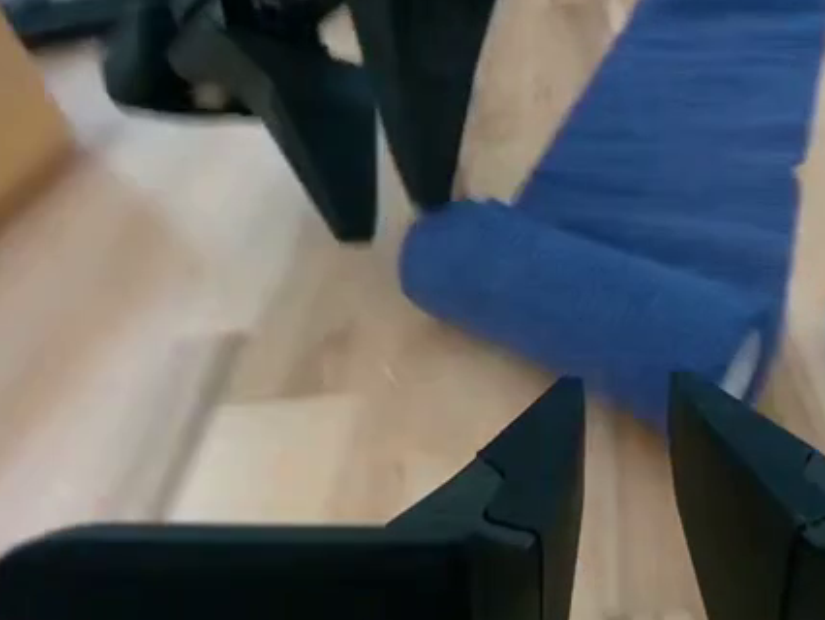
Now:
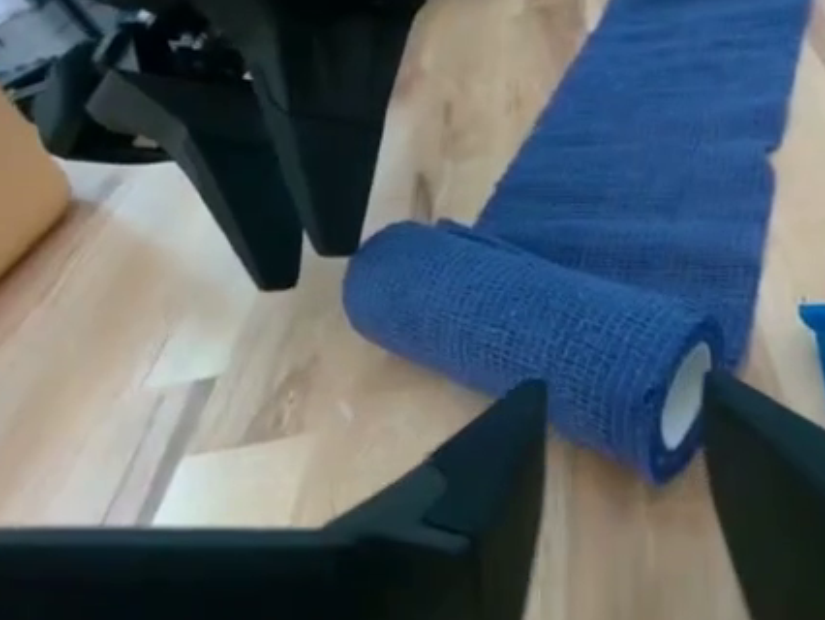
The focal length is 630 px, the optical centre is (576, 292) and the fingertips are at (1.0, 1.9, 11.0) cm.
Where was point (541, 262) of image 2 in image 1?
[600, 246]
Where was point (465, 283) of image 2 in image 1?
[532, 259]
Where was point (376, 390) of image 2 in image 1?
[424, 355]
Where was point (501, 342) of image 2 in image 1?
[566, 315]
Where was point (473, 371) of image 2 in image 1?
[534, 341]
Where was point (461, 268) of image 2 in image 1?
[526, 245]
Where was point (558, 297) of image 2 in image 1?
[623, 278]
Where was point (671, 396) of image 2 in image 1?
[725, 373]
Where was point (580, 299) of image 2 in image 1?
[643, 281]
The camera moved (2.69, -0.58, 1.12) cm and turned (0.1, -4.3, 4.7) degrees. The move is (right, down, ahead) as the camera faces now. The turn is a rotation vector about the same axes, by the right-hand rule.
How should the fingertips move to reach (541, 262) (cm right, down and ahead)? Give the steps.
Match in image 1: (600, 246)
Lens distortion: small
With the camera's turn undone = (600, 246) rotated by (-0.1, 4.3, -4.7) degrees = (644, 243)
Parallax in x = 644 - 541 = 103 px
Pixels from centre = 644 - 576 = 68 px
Depth = (focal length × move right - pixels from centre × move ahead) / parallax = (630 × 2.69 - 68 × 1.12) / 103 = (1694.7 - 76.16) / 103 = 1618.54 / 103 = 15.7 cm
Right of the camera = (x - centre x) × depth / focal length = (541 - 576) × 15.7 / 630 = -0.9 cm
Down from the camera = (y - centre y) × depth / focal length = (262 - 292) × 15.7 / 630 = -0.7 cm
Offset = (right, down, depth) - fingertips = (-0.9, -0.7, 15.7) - (1.0, 1.9, 11.0) = (-1.9, -2.6, 4.7) cm
Between the fingers? no
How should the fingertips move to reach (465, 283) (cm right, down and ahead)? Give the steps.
Match in image 1: (532, 259)
Lens distortion: small
With the camera's turn undone = (532, 259) rotated by (-0.1, 4.3, -4.7) degrees = (577, 262)
Parallax in x = 577 - 465 = 112 px
Pixels from centre = 577 - 576 = 1 px
Depth = (focal length × move right - pixels from centre × move ahead) / parallax = (630 × 2.69 - 1 × 1.12) / 112 = (1694.7 - 1.12) / 112 = 1693.58 / 112 = 15.1 cm
Right of the camera = (x - centre x) × depth / focal length = (465 - 576) × 15.1 / 630 = -2.7 cm
Down from the camera = (y - centre y) × depth / focal length = (283 - 292) × 15.1 / 630 = -0.2 cm
Offset = (right, down, depth) - fingertips = (-2.7, -0.2, 15.1) - (1.0, 1.9, 11.0) = (-3.7, -2.1, 4.1) cm
Between the fingers? no
